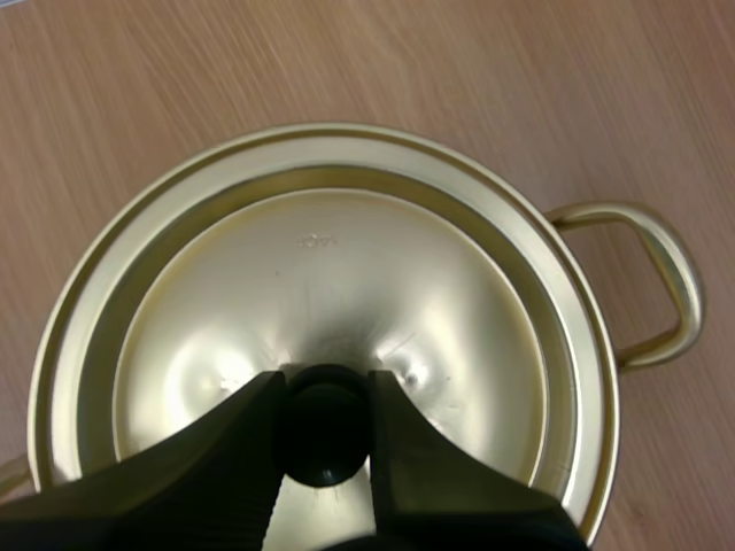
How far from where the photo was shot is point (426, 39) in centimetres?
21.8

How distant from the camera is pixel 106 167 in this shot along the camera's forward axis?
0.201 metres

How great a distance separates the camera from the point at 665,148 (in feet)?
0.734

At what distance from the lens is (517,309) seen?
5.75 inches

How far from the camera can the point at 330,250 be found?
0.467ft

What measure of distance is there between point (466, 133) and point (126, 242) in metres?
0.156

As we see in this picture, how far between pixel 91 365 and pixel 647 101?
0.880ft

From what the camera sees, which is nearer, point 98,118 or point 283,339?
point 283,339

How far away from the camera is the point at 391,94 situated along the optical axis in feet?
0.703

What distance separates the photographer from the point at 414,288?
14.2 cm

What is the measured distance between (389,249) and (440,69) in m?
0.121

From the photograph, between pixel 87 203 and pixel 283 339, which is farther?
pixel 87 203

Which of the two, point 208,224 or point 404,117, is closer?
point 208,224

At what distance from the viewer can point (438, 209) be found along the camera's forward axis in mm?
145

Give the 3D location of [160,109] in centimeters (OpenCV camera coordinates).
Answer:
(-9.9, -7.6, 20.4)

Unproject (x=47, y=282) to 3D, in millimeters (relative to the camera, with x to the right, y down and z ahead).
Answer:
(-145, 4, 195)

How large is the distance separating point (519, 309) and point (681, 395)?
0.427 feet
